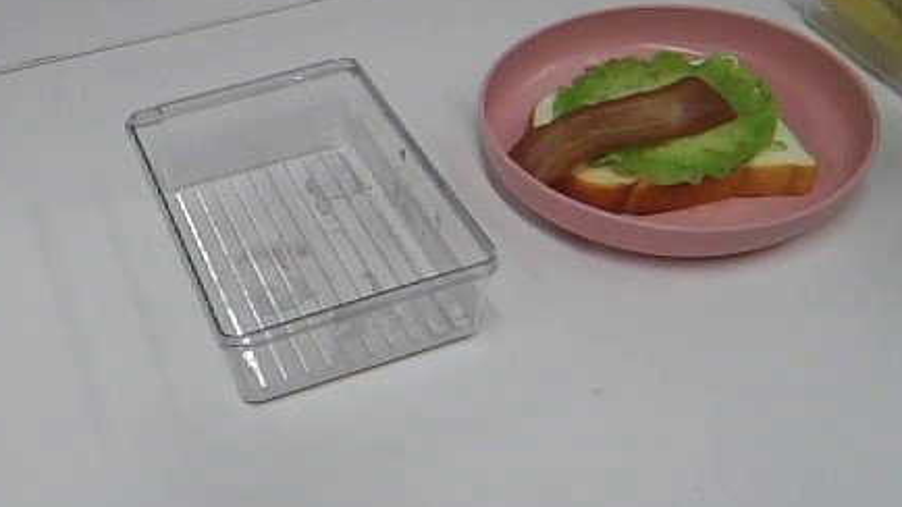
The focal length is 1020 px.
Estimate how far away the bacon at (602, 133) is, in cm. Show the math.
Physical size: about 11.5 cm
Edge pixels: (517, 163), (717, 93)
Size in pixels = sqrt((717 - 517)^2 + (163 - 93)^2) = 212 px
Distance from the camera = focal length * physical size / size in pixels = 1020 * 11.5 / 212 = 55.3 cm
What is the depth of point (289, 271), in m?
0.534
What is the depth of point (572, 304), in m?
0.508
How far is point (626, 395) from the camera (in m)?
0.467
